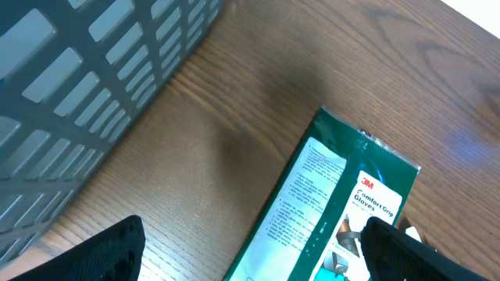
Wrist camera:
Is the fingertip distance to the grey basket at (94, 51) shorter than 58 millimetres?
No
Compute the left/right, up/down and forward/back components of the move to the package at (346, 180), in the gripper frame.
Right by 105 millimetres; down by 91 millimetres; forward by 162 millimetres
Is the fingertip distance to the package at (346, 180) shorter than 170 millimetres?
No
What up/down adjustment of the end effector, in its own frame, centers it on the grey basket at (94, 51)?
Up by 58 millimetres
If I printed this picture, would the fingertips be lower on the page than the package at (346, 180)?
Yes
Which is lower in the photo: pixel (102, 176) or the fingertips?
The fingertips
